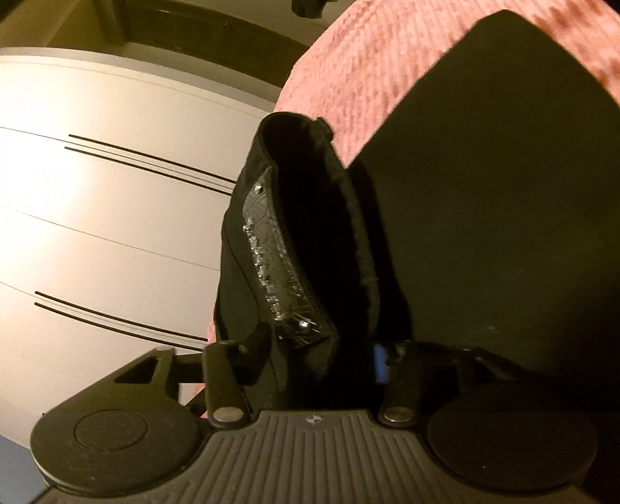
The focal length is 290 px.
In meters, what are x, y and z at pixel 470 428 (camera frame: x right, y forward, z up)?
(0.034, 0.049, -0.034)

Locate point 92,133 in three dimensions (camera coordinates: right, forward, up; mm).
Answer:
(-1098, 1110, 680)

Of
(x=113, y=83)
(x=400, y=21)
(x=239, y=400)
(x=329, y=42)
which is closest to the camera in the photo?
(x=239, y=400)

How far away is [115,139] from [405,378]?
163.2cm

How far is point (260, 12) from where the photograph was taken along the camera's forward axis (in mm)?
1741

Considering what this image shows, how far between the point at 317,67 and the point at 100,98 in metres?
1.413

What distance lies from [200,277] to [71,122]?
113.0 cm

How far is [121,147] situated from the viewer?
3.926 feet

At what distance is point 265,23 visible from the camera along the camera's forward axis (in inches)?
73.79

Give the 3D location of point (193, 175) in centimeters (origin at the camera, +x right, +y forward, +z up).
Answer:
(-57.9, 137.6, 46.1)

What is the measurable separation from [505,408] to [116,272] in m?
1.608

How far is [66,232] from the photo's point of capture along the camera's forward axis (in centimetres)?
113.8

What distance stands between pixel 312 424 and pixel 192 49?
322.1cm

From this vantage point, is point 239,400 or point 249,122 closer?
point 239,400

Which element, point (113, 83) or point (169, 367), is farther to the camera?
point (113, 83)

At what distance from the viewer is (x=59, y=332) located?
1167 mm

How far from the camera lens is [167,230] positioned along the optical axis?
1.373 meters

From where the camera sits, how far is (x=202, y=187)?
1405 millimetres

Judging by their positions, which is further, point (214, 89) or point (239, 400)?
point (214, 89)

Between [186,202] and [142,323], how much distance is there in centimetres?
67.5

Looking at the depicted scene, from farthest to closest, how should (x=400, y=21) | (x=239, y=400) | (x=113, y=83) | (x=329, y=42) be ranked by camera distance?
(x=113, y=83), (x=329, y=42), (x=400, y=21), (x=239, y=400)

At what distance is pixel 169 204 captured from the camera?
1.356 metres

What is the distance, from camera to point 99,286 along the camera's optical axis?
49.57 inches
